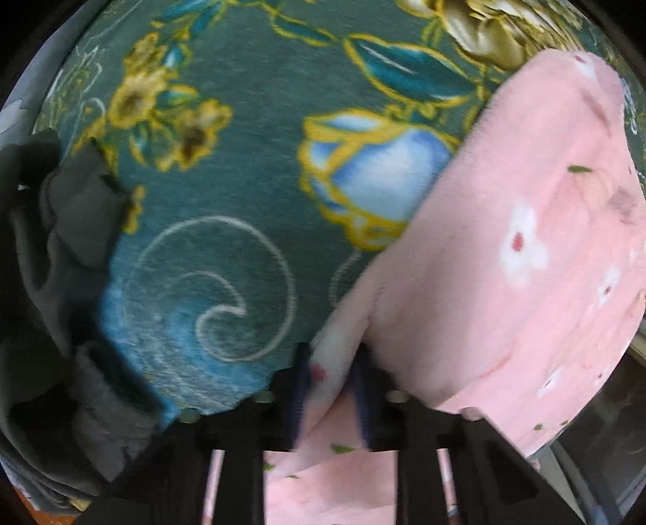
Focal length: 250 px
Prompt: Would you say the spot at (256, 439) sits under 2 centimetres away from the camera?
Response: Nope.

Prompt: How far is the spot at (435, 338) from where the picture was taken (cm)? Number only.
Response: 9.5

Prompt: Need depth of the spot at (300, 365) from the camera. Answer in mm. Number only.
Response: 90

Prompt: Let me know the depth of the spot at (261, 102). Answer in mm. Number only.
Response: 88

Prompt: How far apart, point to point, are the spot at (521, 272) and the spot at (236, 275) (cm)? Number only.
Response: 13.6

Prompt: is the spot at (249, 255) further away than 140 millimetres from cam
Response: Nope.

